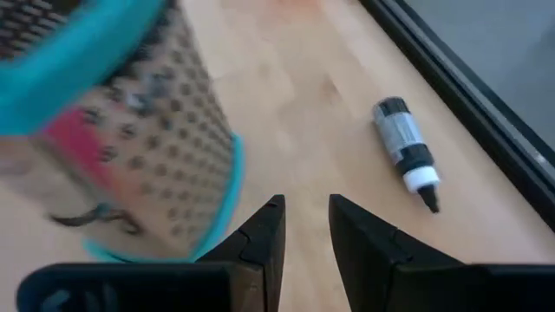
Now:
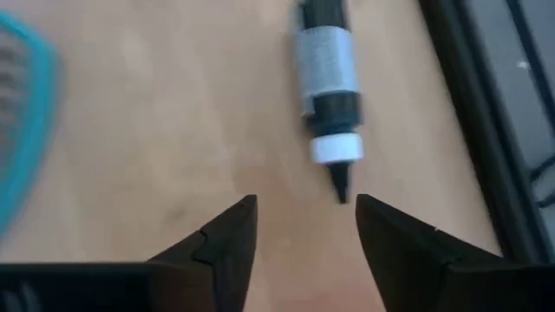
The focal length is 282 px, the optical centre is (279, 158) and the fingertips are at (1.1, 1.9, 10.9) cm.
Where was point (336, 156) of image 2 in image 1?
[423, 180]
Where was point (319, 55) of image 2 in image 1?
[398, 127]
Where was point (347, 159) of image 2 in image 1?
[431, 181]
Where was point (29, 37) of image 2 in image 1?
[234, 138]
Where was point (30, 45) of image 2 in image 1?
[235, 141]
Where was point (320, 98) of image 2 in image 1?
[404, 148]
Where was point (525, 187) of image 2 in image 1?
out of view
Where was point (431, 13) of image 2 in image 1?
[458, 112]
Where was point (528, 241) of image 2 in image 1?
out of view
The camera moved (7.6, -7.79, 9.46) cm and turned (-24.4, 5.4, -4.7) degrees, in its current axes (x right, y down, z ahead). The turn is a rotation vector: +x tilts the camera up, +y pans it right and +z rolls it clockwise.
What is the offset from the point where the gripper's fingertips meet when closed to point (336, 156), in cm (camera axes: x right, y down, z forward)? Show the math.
Same point in image 1: (423, 180)
Lens distortion: small
Corrected for the turn = (423, 180) rotated by (24.4, -5.4, 4.7) degrees = (400, 69)
Disparity in y = 69 - 156 = -87 px
Pixels from centre = 69 - 158 = -89 px
Depth = (focal length · move down - pixels from centre · move ahead) / disparity = (282 · (-7.79) - (-89) · 9.46) / (-87) = (-2196.78 - (-841.94)) / (-87) = -1354.84 / (-87) = 15.6 cm
Right of the camera = (x - centre x) · depth / focal length = (336 - 279) · 15.6 / 282 = 3.2 cm
Down from the camera = (y - centre y) · depth / focal length = (156 - 158) · 15.6 / 282 = -0.1 cm
From the fingertips = (right, down, depth) - fingertips = (3.2, -0.1, 15.6) - (1.1, 1.9, 10.9) = (2.1, -2.0, 4.7) cm
Would closing now pinch that exact spot? no
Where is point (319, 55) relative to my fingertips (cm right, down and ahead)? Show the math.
Same point in image 1: (398, 127)
Lens distortion: small
Corrected for the turn = (398, 127) rotated by (24.4, -5.4, 4.7) degrees = (390, 6)
Disparity in x = 390 - 319 = 71 px
Pixels from centre = 390 - 279 = 111 px
Depth = (focal length · move right - pixels from centre · move ahead) / disparity = (282 · 7.6 - 111 · 9.46) / 71 = (2143.2 - 1050.06) / 71 = 1093.14 / 71 = 15.4 cm
Right of the camera = (x - centre x) · depth / focal length = (319 - 279) · 15.4 / 282 = 2.2 cm
Down from the camera = (y - centre y) · depth / focal length = (55 - 158) · 15.4 / 282 = -5.6 cm
From the fingertips = (right, down, depth) - fingertips = (2.2, -5.6, 15.4) - (1.1, 1.9, 10.9) = (1.1, -7.5, 4.5) cm
Would closing now pinch that exact spot? no
